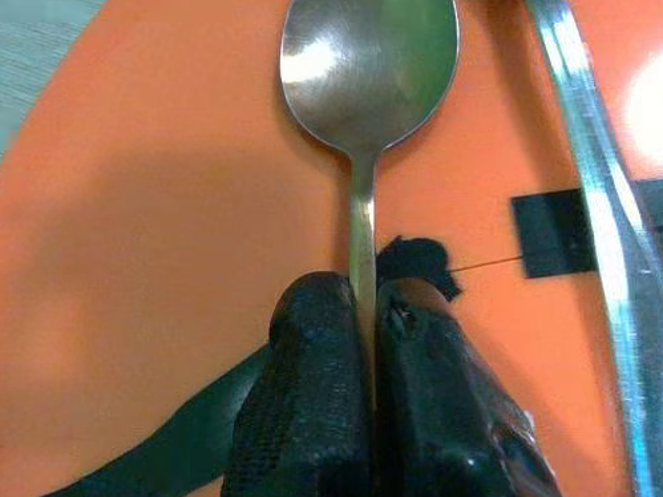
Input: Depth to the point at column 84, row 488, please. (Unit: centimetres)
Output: 10.4
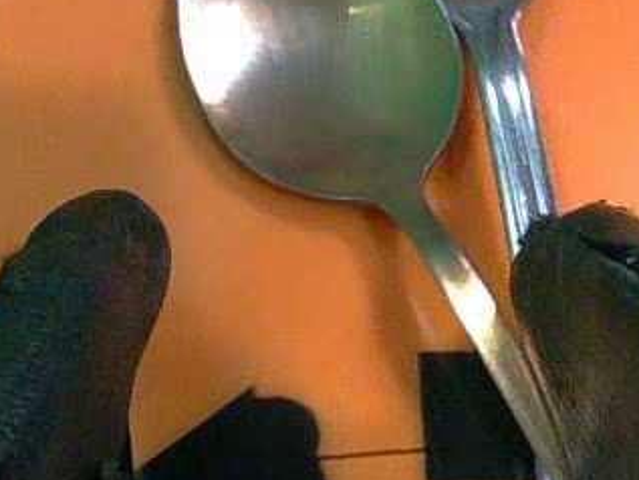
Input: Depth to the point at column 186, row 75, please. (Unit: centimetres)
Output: 13.0
